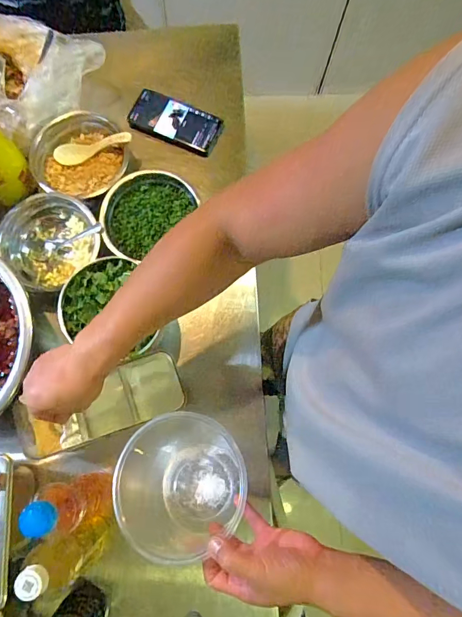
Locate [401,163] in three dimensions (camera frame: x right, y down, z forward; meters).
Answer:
(0.097, -0.082, 0.246)

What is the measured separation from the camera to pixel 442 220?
23.2cm

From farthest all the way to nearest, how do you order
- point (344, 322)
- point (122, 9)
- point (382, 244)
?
point (122, 9) → point (344, 322) → point (382, 244)

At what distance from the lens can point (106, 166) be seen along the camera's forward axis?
69.3cm

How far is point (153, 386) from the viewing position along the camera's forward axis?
1.987 feet

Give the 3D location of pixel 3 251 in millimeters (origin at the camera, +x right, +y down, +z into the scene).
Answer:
(-360, -88, 624)

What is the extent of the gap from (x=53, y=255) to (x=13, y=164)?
0.497ft

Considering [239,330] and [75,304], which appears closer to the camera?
[75,304]

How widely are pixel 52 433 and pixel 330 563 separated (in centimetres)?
40.5

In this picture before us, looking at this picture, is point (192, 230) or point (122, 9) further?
point (122, 9)

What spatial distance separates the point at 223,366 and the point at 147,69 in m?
0.60

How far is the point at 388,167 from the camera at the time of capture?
0.26 m

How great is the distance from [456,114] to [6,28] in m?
0.82

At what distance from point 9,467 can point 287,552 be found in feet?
1.10

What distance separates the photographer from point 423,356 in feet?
0.85

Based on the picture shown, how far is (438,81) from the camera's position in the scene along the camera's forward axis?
23.4cm

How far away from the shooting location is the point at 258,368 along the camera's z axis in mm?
654

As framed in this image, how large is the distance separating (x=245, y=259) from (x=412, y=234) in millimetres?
203

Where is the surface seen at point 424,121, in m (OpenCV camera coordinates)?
(0.104, -0.101, 0.235)

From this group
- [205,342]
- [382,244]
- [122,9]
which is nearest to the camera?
[382,244]

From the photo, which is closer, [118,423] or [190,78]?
[118,423]

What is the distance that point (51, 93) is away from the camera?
2.221ft

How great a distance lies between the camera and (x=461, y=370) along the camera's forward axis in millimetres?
235
